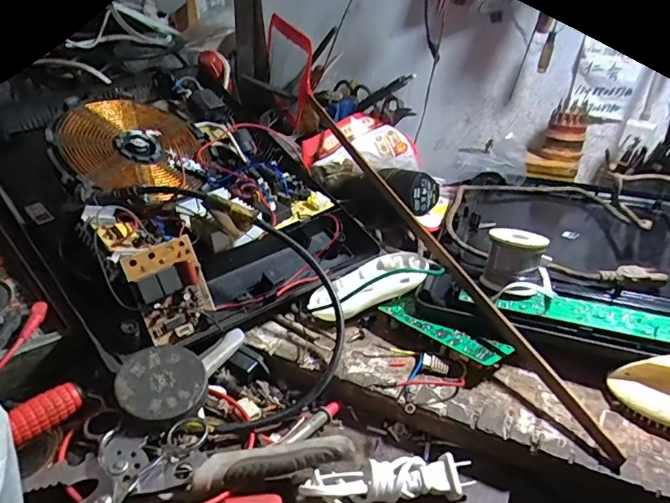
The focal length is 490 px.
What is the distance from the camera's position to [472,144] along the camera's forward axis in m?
1.027

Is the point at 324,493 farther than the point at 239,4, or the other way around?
the point at 239,4

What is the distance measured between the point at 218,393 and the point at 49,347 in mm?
128

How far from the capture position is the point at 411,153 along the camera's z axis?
83.8 cm

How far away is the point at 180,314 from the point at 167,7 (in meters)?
0.929

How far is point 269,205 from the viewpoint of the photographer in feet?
1.546

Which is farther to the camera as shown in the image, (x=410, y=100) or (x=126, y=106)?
(x=410, y=100)

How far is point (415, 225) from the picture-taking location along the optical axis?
0.519m

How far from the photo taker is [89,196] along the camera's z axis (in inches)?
16.39

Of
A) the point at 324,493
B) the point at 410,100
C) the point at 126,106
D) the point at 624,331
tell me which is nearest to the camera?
the point at 324,493

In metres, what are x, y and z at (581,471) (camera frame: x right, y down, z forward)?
(0.162, 0.145, 0.323)

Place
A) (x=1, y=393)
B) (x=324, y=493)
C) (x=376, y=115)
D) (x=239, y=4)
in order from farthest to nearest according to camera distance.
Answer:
(x=376, y=115), (x=239, y=4), (x=1, y=393), (x=324, y=493)

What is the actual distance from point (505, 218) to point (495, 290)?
38.4 cm

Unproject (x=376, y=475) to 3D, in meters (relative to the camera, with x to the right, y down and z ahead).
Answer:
(0.026, 0.141, 0.309)

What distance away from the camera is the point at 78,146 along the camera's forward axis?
475 millimetres

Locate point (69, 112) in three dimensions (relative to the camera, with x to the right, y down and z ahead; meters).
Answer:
(-0.270, -0.142, 0.499)

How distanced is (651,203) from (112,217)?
71.8 centimetres

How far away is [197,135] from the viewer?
1.870ft

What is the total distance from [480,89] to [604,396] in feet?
2.653

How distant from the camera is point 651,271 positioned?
1.627ft

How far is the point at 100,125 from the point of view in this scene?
502 millimetres

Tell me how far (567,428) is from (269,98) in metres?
0.677

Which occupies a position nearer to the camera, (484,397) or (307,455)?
(307,455)
